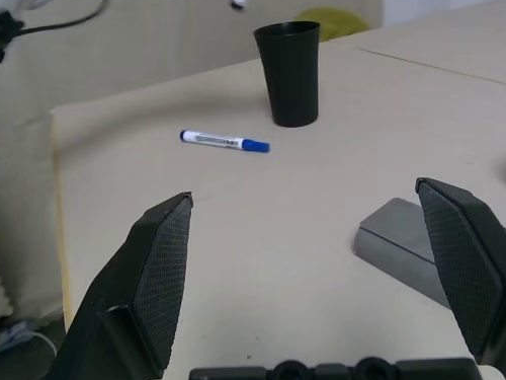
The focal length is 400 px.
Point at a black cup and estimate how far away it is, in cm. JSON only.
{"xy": [287, 46], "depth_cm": 47.7}
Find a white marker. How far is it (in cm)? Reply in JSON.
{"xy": [191, 137], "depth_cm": 52.4}
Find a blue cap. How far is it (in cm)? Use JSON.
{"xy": [250, 145], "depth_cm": 48.5}
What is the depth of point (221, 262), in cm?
32.5
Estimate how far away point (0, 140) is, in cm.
97.6
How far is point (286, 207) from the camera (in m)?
0.38
